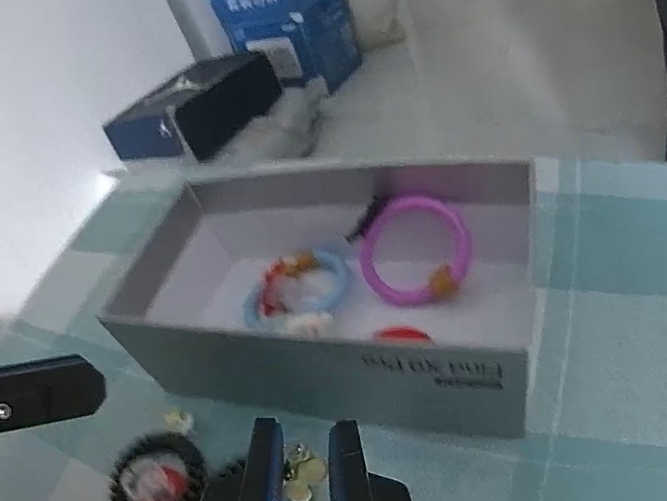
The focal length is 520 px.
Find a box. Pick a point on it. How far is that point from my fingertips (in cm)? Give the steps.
Where the fingertips would meet: at (311, 444), depth: about 12.9 cm
Box: at (430, 394), depth: about 17.7 cm
Forward = object depth - fingertip depth = 17.7 - 12.9 = 4.8 cm
Right of the fingertips: about 4.2 cm
Down from the fingertips: about -0.4 cm
Total distance = sqrt(forward^2 + right^2 + down^2) = sqrt(4.8^2 + 4.2^2 + (-0.4)^2) = 6.4 cm
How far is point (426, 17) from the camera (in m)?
1.589
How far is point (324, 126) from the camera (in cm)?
125.6
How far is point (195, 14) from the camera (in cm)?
126.8
